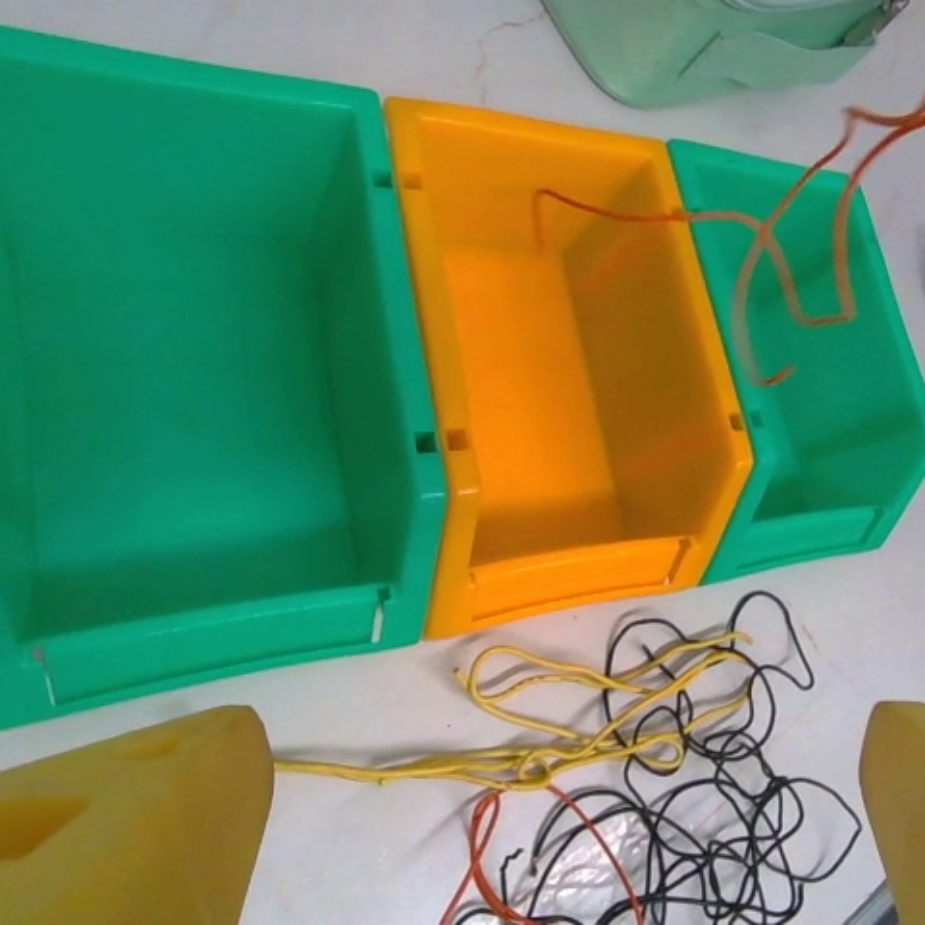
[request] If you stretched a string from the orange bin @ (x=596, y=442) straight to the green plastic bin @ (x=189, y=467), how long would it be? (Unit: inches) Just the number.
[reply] 6.6
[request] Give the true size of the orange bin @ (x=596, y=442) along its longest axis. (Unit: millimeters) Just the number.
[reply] 179
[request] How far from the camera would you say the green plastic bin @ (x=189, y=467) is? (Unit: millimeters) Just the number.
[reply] 262
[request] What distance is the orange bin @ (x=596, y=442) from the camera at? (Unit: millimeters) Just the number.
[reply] 345
